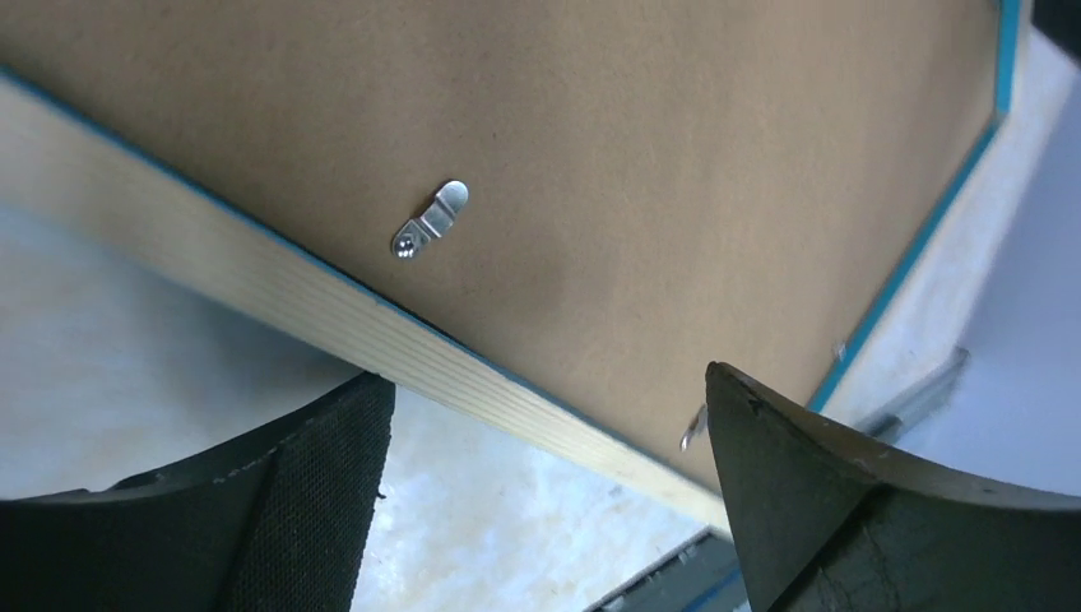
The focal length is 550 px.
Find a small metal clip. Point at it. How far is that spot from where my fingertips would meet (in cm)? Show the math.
Where the fingertips would meet: pixel (549, 377), depth ~ 14.9 cm
Small metal clip: pixel (426, 228), depth ~ 13.9 cm
Forward = object depth - fingertip depth = 13.9 - 14.9 = -1.0 cm
Right of the fingertips ~ -3.1 cm
Down from the fingertips ~ -3.9 cm
Distance = sqrt(forward**2 + right**2 + down**2) = sqrt((-1.0)**2 + (-3.1)**2 + (-3.9)**2) = 5.1 cm
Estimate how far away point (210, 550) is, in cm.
6.8
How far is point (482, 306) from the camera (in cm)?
16.1
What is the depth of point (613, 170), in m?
0.172
